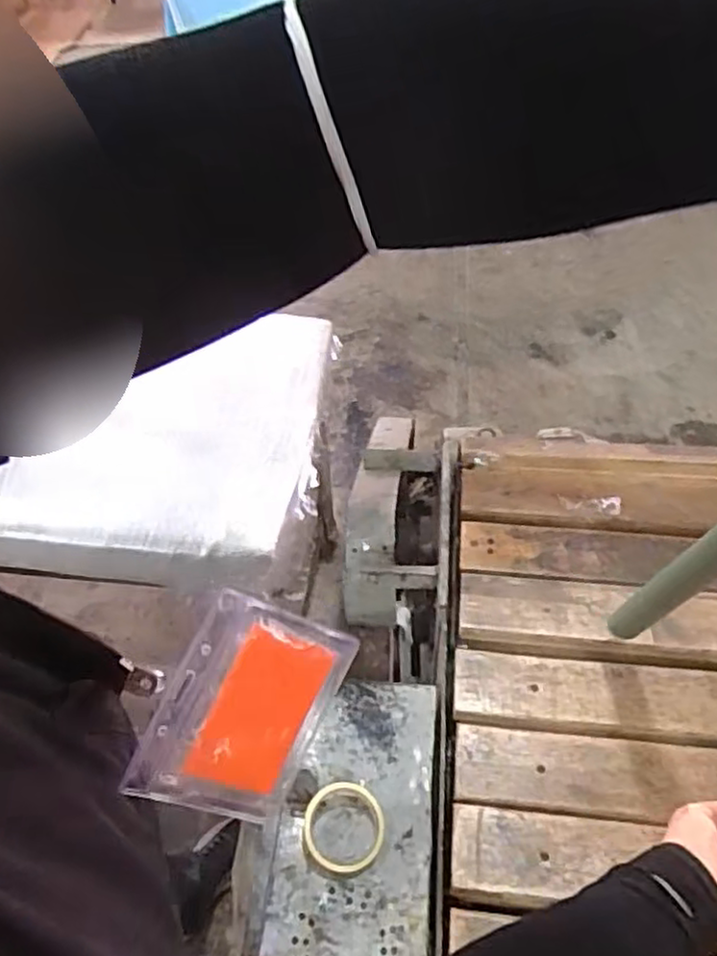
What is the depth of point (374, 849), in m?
0.812
